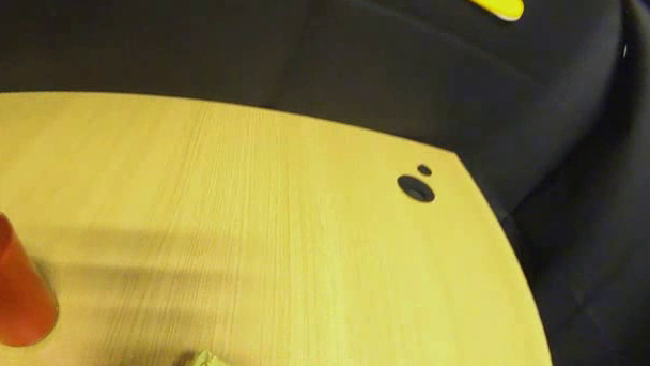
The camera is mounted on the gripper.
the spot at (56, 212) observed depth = 0.237 metres
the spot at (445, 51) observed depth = 0.450 metres
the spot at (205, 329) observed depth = 0.209 metres
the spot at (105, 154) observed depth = 0.320 metres
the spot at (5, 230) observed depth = 0.111 metres
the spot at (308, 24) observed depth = 0.407 metres
